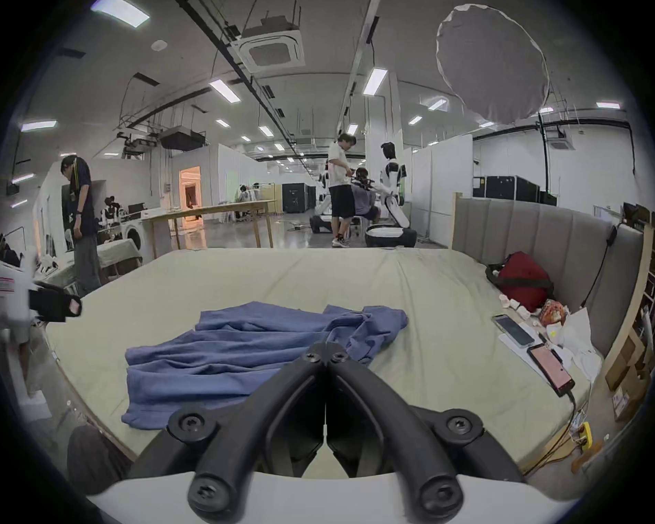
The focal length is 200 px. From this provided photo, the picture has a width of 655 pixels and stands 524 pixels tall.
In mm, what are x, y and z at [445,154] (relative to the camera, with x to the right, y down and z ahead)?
(1851, -1683, 2380)

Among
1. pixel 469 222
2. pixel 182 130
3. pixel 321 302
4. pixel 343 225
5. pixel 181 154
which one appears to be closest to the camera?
pixel 321 302

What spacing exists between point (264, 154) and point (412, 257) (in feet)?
26.598

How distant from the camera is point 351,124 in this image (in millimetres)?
5661

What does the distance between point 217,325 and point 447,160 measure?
3361 mm

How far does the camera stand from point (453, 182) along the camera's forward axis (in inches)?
92.78

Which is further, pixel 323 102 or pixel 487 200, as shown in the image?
pixel 323 102

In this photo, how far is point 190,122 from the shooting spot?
15.210ft

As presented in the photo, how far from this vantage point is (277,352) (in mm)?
316

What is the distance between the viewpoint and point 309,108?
5.965m

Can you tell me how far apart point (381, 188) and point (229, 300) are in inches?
87.24

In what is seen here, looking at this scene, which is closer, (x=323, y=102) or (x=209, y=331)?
(x=209, y=331)

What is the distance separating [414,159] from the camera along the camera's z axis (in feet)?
11.109

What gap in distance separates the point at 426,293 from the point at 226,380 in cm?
58.7

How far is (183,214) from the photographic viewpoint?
5.835 ft

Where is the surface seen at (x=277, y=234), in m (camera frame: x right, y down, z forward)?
(-1.107, -0.607, 4.190)

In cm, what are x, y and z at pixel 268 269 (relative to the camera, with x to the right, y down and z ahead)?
(-25.7, 3.1, 82.0)

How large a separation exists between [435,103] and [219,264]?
335.15 inches

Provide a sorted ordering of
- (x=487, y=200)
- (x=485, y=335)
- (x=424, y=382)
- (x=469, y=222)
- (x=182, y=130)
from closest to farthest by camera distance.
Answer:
(x=424, y=382) → (x=485, y=335) → (x=487, y=200) → (x=469, y=222) → (x=182, y=130)

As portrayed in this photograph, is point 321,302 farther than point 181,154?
No

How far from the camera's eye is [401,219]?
2517 millimetres

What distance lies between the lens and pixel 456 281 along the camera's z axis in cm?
64.1

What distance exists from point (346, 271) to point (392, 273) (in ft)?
0.601
